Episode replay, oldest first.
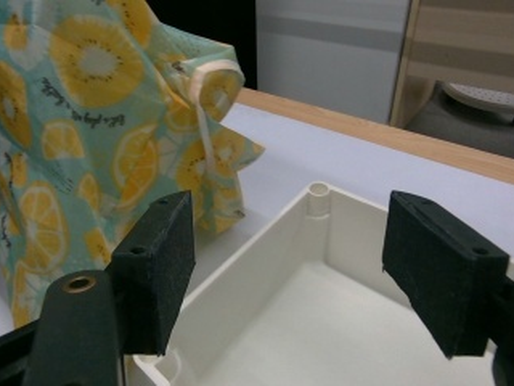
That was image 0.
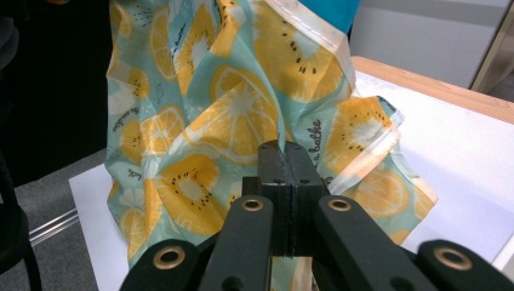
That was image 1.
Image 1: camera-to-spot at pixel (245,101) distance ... 118 mm.
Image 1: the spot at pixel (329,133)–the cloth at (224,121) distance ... 48 mm.
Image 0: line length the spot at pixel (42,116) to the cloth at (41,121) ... 3 mm.
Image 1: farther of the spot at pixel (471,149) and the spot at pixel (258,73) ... The spot at pixel (471,149).
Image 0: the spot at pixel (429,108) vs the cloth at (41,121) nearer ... The cloth at (41,121).
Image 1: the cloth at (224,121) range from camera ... 121 mm.
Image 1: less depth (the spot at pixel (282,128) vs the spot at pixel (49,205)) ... The spot at pixel (282,128).
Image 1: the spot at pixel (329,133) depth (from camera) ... 120 mm.
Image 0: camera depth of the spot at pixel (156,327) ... 73 mm.
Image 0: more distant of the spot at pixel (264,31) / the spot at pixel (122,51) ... The spot at pixel (264,31).
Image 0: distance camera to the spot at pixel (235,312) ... 257 mm.
